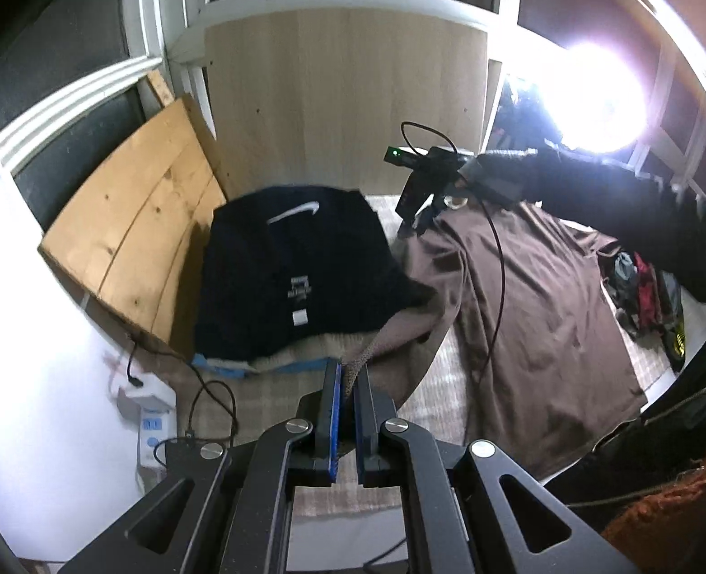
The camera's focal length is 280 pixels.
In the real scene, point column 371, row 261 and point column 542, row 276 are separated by 14 inches, point to point.
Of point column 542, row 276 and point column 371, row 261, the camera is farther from point column 542, row 276.
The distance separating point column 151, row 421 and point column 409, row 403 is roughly 13 inches.
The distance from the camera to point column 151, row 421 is 9 inches.
